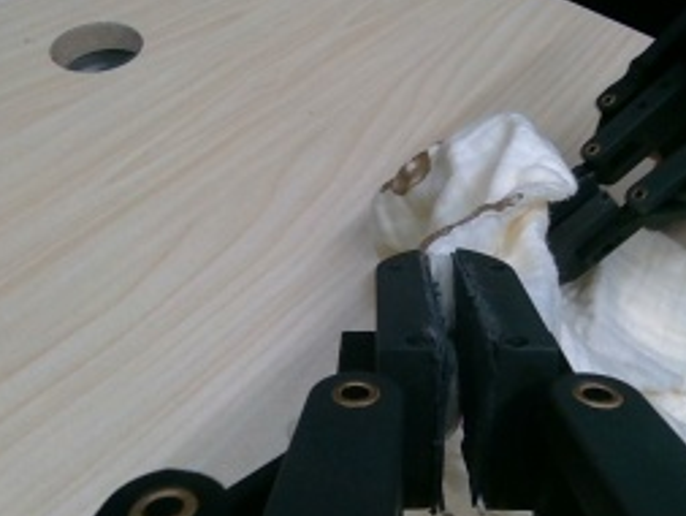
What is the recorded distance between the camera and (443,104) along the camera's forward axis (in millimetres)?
324

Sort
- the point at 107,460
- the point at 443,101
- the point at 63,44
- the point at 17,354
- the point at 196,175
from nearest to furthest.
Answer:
the point at 107,460 < the point at 17,354 < the point at 196,175 < the point at 443,101 < the point at 63,44

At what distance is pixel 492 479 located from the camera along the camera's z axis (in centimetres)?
7.8

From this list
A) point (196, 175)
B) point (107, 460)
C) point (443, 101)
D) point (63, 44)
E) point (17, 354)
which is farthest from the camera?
point (63, 44)

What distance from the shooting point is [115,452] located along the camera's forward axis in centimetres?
20.6

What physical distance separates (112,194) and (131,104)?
0.064 metres

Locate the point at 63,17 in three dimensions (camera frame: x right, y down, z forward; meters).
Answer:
(-0.166, -0.143, 0.365)

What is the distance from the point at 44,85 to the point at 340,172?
16.8 centimetres

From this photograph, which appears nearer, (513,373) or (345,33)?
(513,373)

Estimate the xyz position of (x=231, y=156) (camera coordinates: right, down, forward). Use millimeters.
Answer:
(-54, -50, 296)

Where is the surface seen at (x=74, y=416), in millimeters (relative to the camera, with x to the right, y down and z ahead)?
(-94, 56, 214)

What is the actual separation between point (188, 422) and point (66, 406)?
44 millimetres

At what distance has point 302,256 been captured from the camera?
0.258 meters

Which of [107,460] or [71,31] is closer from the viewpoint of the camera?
[107,460]

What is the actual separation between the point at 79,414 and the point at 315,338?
0.088m

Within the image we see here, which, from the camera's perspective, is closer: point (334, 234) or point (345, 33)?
point (334, 234)

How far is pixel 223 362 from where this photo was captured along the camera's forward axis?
0.746ft

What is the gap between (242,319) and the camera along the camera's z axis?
0.784ft

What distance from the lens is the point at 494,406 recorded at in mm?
76

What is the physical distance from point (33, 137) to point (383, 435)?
29.4 centimetres

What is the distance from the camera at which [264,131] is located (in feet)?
1.008

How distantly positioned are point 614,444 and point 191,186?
0.818ft

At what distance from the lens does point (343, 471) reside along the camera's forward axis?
0.192 feet
